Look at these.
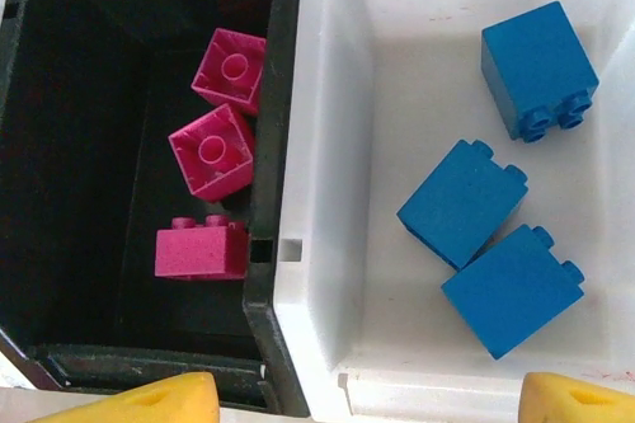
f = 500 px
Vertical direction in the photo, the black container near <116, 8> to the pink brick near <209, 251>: down.
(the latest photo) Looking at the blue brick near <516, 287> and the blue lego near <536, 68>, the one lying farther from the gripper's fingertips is the blue lego.
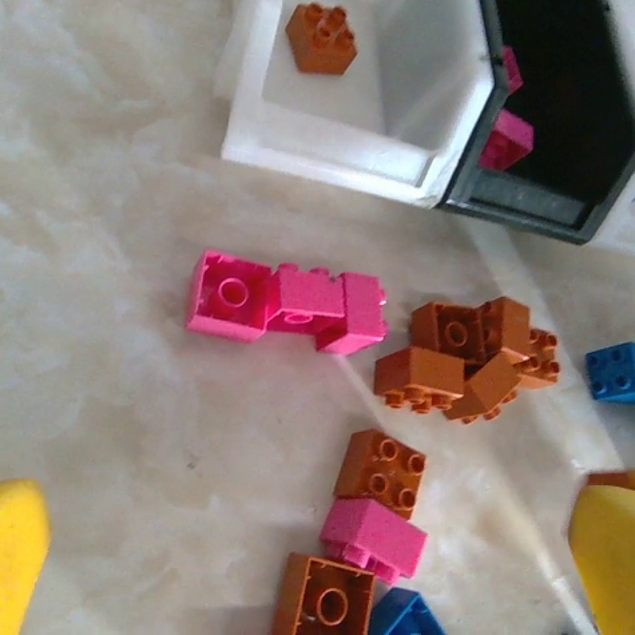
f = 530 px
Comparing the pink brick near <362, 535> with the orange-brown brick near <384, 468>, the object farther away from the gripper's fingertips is the orange-brown brick.
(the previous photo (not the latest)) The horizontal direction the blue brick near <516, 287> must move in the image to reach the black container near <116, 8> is left.
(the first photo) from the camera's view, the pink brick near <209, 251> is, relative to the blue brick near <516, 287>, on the left.
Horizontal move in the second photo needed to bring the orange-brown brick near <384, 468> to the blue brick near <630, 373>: right.
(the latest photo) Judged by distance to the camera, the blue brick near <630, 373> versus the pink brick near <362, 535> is farther.
